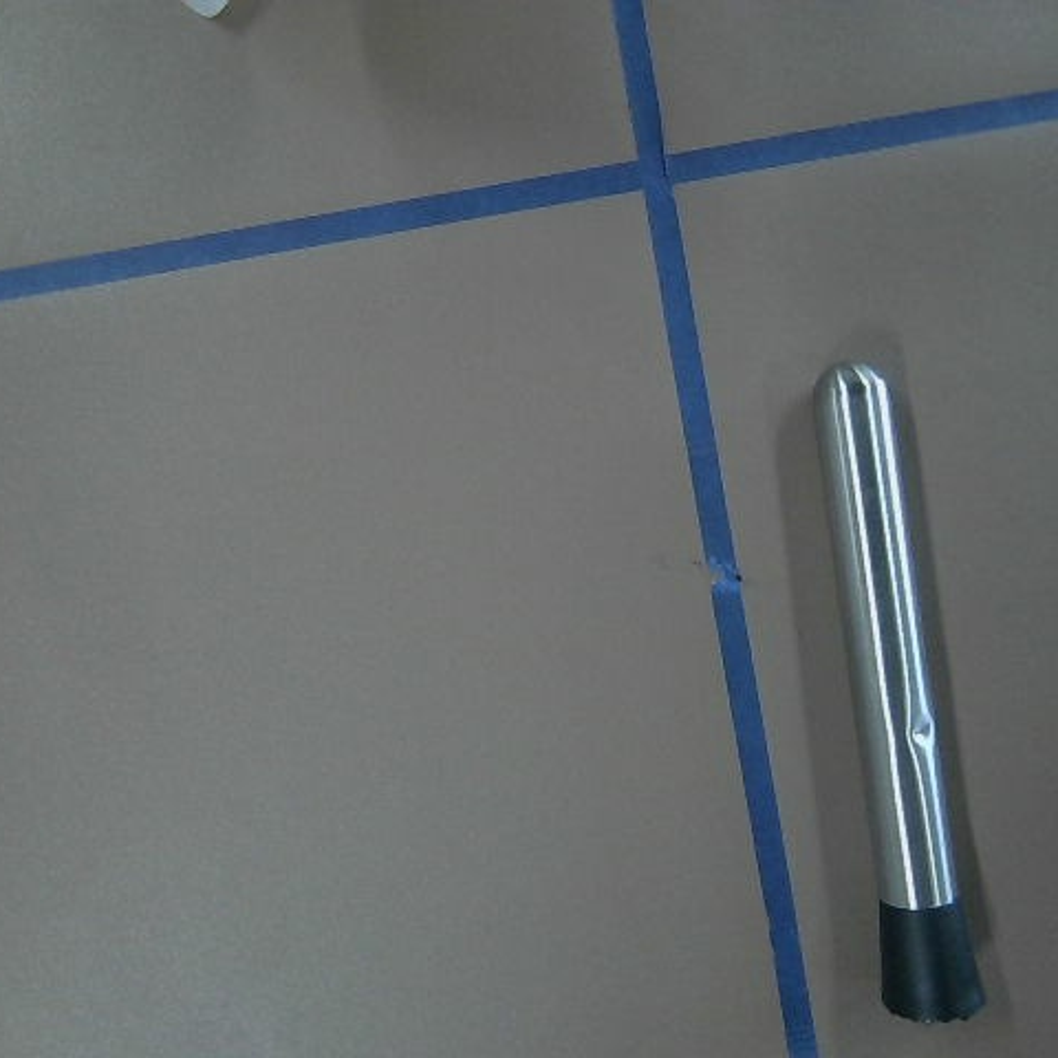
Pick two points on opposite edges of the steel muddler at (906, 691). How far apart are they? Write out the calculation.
Physical size ≈ 2.7 cm
Opposite edges: (853, 698), (938, 688)
Size in pixels = √((938 - 853)² + (698 - 688)²) = 86 px
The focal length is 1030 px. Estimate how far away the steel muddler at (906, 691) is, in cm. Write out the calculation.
Depth = focal length × physical size / size in pixels = 1030 × 2.7 / 86 = 32.3 cm
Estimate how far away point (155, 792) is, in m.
0.348
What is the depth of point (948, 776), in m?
0.347
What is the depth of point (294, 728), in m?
0.347
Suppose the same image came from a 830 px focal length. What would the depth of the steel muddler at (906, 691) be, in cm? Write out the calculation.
Depth = focal length × physical size / size in pixels = 830 × 2.7 / 86 = 26.1 cm
